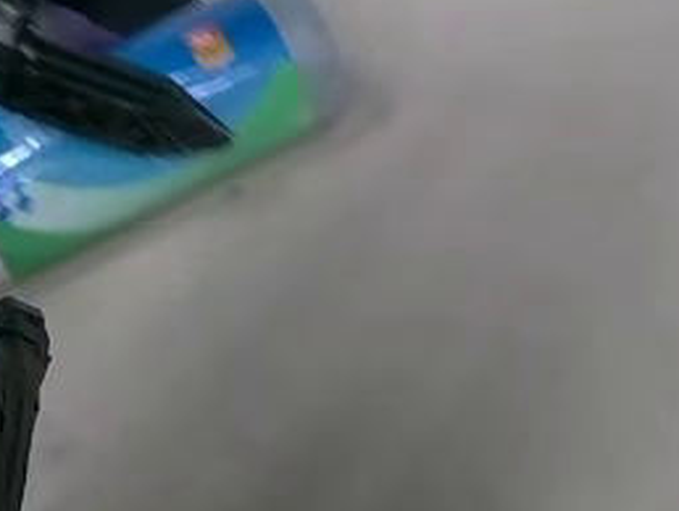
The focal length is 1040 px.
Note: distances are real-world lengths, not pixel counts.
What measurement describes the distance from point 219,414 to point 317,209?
0.272 ft

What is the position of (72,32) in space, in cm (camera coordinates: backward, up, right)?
(-33.6, 7.3, -8.7)

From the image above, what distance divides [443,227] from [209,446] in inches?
3.84

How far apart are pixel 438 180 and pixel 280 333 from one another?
0.075 meters

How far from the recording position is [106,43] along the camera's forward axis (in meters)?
0.341

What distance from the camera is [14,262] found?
0.331 m

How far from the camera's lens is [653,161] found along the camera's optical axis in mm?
315

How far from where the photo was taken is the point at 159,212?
1.134 feet

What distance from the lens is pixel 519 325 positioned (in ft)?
0.913

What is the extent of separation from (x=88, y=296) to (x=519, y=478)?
0.487 feet

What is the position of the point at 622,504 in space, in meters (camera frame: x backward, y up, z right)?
(-0.235, -0.056, 0.064)

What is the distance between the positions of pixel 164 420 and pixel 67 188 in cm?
9.2

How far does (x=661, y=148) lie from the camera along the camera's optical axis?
32.0cm

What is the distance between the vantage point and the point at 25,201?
325mm

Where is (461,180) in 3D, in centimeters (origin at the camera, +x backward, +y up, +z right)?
(-32.7, 2.3, 3.8)

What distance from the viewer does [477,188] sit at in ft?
1.060

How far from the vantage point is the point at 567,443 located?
24.9 cm

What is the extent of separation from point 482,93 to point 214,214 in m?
0.101
